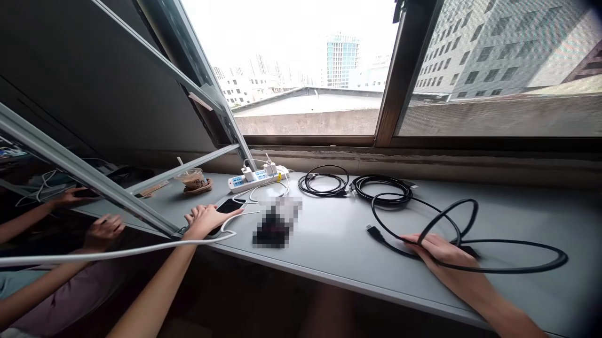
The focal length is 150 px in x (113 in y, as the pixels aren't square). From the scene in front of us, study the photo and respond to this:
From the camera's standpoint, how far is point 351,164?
22.38 inches

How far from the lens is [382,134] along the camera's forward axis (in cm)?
47.9

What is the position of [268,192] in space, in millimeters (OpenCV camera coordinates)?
(-108, 102, 498)

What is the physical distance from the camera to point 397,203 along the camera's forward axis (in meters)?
0.392

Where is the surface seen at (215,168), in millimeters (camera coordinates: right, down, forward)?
(-425, -7, 736)

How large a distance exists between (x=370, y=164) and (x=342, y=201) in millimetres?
231

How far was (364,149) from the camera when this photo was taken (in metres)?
0.530

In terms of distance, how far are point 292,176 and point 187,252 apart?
0.393 m

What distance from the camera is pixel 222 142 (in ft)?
2.512

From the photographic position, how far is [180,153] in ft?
2.858

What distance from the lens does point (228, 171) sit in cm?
74.4

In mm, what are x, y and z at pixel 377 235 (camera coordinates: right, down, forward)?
(164, 189, 316)

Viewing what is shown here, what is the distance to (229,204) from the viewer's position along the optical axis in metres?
0.471

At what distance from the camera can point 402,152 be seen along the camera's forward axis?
500 mm
